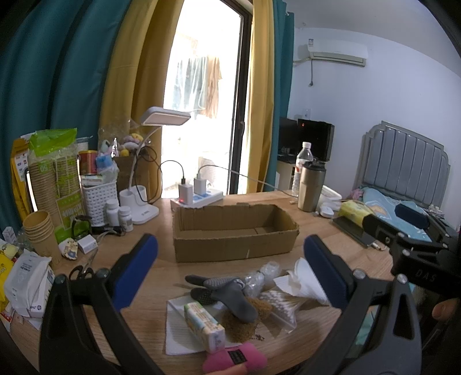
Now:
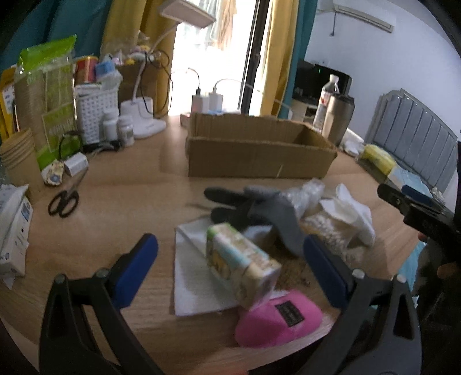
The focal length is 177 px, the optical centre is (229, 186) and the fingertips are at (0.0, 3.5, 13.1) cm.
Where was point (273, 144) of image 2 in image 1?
[238, 237]
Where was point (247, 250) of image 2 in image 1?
[205, 319]
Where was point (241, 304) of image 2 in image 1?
[206, 350]
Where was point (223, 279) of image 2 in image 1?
[195, 335]
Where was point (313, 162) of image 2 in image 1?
[277, 242]
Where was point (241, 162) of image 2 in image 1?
[215, 251]
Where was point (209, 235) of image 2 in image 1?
[185, 309]
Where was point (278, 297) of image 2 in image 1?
[232, 347]
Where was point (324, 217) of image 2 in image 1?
[276, 291]
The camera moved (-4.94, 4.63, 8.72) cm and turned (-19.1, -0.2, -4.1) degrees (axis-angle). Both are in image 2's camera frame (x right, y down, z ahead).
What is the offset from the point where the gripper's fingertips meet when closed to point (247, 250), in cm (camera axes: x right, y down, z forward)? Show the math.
Same point in image 1: (205, 319)
Lens distortion: too large to triangulate
Estimated depth: about 12.0 cm
Right of the camera: about 1.3 cm
Down from the camera: about 4.5 cm
From the fingertips = (right, down, depth) - fingertips = (1.3, 4.5, 12.0) - (0.0, 3.5, 13.1) = (1.3, 1.0, -1.1) cm
Between the fingers? yes
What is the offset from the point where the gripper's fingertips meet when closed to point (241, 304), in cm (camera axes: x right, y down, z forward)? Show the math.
Same point in image 1: (206, 350)
Lens distortion: too large to triangulate
Estimated depth: about 11.5 cm
Right of the camera: about 1.0 cm
Down from the camera: about 9.1 cm
From the fingertips = (right, down, depth) - fingertips = (1.0, 9.1, 11.5) - (0.0, 3.5, 13.1) = (1.0, 5.6, -1.6) cm
Between the fingers? no
